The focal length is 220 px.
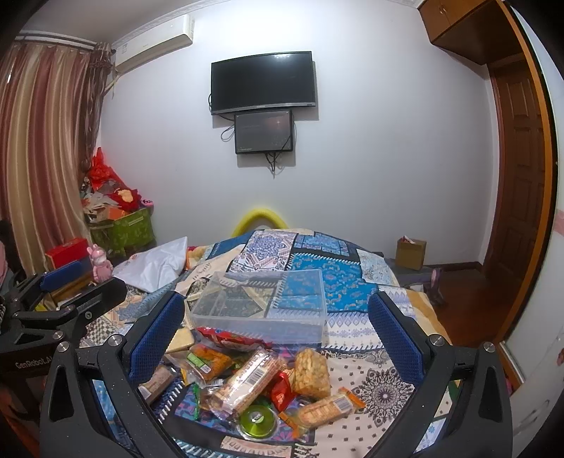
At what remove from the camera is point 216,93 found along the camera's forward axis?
1259mm

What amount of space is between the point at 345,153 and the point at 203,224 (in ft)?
3.934

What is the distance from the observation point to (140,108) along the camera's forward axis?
1.407 meters

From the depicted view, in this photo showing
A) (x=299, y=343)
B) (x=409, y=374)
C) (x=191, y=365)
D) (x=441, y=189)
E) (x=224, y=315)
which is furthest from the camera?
(x=441, y=189)

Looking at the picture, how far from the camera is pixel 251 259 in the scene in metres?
0.681

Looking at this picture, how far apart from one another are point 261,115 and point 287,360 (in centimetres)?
138.7

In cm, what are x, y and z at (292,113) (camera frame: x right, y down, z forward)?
(10.6, -78.9, 128.0)

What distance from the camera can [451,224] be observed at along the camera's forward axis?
1.406 metres

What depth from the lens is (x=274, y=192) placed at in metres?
1.534

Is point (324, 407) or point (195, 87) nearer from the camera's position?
point (324, 407)

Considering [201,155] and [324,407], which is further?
[201,155]

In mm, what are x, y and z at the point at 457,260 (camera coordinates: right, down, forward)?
(1680, 244, 1497)

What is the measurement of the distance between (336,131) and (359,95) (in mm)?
335

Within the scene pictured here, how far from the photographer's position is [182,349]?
33.2 cm

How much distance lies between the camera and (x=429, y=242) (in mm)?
1490

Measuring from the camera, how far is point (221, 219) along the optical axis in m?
1.654

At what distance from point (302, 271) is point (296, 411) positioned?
12.38 inches
